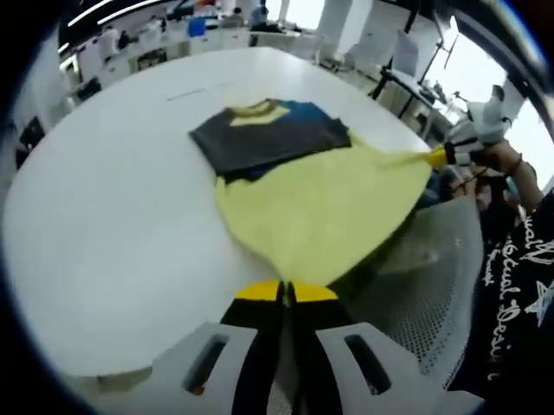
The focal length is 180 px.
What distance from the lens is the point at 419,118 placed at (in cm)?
183.4

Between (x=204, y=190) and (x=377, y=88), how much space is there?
1.00 metres

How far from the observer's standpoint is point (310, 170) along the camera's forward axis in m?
0.29

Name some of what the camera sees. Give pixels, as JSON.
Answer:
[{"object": "large white round-edged table", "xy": [112, 217]}]

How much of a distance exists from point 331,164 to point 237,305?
0.28m

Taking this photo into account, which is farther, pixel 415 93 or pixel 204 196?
pixel 415 93

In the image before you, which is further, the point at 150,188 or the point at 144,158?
the point at 144,158

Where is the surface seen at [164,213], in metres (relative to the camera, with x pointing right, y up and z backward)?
(-0.181, -0.013, -0.235)

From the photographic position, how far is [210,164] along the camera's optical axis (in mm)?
294

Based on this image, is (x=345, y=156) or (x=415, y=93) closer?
(x=345, y=156)

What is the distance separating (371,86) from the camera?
10.175 feet

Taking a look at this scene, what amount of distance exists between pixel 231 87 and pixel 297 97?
20.3 cm

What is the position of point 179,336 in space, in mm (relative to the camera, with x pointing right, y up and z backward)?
(-124, -157, -149)

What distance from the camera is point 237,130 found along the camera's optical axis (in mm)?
349

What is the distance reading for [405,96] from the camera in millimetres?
1334

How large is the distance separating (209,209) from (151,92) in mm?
567

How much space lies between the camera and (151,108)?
372 millimetres

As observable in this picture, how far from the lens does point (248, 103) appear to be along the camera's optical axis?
42.0 cm
